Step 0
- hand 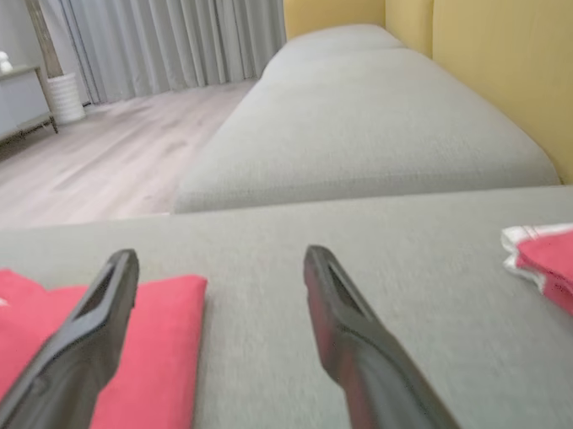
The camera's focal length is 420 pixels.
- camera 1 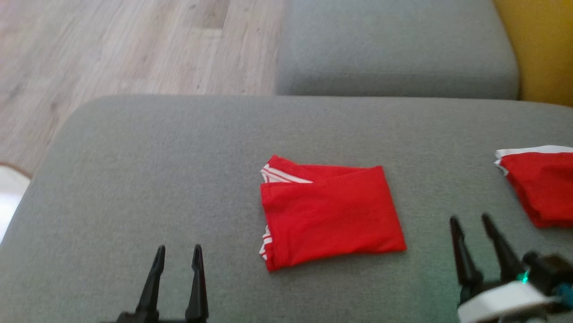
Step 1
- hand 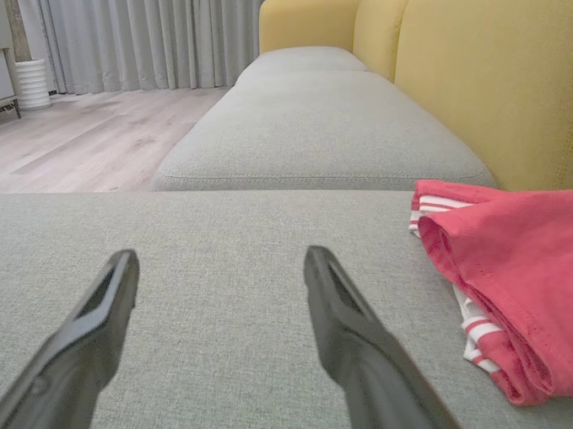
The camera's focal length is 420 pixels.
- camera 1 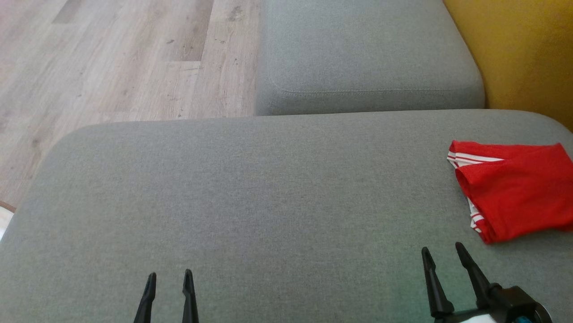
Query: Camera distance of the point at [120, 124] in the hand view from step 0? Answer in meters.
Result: Its depth is about 2.813 meters.
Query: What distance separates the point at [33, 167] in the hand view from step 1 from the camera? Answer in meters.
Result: Depth: 1.752 meters.
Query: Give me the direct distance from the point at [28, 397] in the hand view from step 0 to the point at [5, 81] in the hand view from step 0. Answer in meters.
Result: ~3.021 meters
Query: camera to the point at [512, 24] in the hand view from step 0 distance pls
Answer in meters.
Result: About 0.791 meters from the camera.
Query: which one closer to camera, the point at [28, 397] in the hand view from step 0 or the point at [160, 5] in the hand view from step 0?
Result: The point at [28, 397] in the hand view from step 0 sits closer.
